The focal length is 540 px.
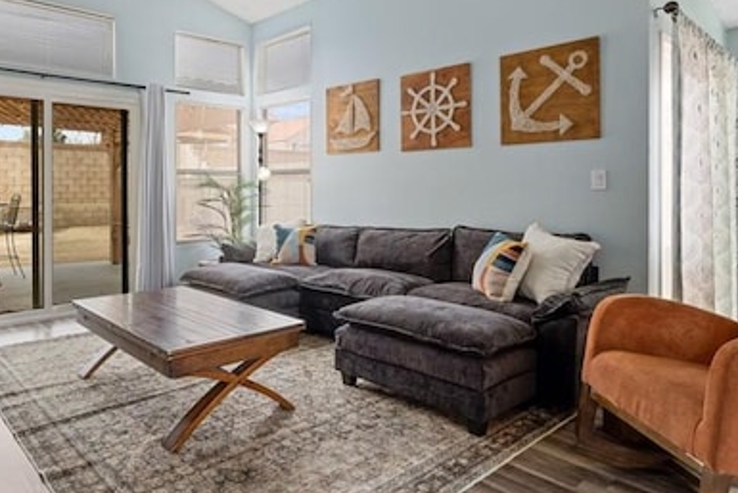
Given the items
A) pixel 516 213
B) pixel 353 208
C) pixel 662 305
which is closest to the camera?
pixel 662 305

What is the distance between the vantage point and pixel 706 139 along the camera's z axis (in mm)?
3824

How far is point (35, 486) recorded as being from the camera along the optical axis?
1953 mm

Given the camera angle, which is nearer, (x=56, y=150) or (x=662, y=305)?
(x=662, y=305)

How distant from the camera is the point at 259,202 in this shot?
19.5 ft

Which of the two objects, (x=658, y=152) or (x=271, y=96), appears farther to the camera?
(x=271, y=96)

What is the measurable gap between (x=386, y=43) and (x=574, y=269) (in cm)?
251

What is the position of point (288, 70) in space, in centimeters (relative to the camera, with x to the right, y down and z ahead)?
(-86, -187, 545)

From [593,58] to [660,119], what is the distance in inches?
21.3

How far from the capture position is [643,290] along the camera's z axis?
3458mm

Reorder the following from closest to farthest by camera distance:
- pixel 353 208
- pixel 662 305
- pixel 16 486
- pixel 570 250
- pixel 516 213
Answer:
1. pixel 16 486
2. pixel 662 305
3. pixel 570 250
4. pixel 516 213
5. pixel 353 208

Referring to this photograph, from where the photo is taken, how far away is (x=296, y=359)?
355cm

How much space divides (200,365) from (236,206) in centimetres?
351

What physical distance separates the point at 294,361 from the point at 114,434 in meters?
1.32

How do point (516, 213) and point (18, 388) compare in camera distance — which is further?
point (516, 213)

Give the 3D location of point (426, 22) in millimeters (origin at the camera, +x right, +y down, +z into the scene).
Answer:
(443, -1824, 4318)

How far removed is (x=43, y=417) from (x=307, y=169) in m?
3.54

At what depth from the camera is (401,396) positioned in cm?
296

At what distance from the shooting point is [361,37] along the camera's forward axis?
188 inches

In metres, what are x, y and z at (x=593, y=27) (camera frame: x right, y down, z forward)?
(1.38, -1.39, 3.52)

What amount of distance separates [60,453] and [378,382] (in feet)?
5.04

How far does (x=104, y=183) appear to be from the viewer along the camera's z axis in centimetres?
478

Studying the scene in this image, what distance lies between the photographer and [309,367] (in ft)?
11.2
